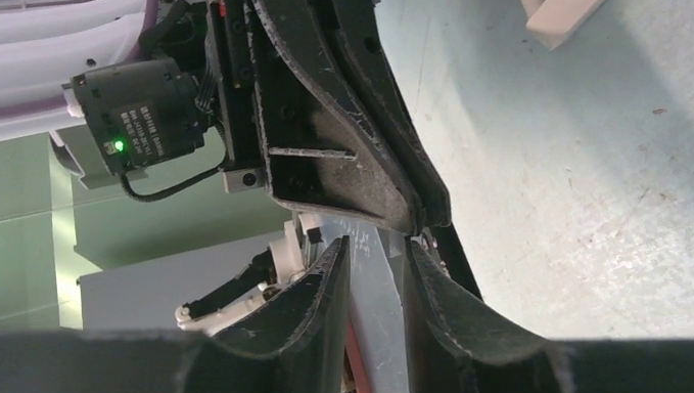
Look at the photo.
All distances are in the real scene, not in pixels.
Distance of the spot at pixel column 149, row 319 relative to the spot at pixel column 632, row 147? Round it. Write numbers in words.
Two hundred thirteen centimetres.

Please determine how far apart the spot at pixel column 198, row 220 and the spot at pixel column 326, row 59 are. Round it. Write numbers in words.
Two hundred seven centimetres.

depth from camera for the spot at pixel column 149, row 319
Round it. Write numbers in words.
One hundred ninety-six centimetres.

How much distance separates the camera from the spot at pixel column 198, row 220? Round it. Write numbers in words.
Two hundred twelve centimetres.

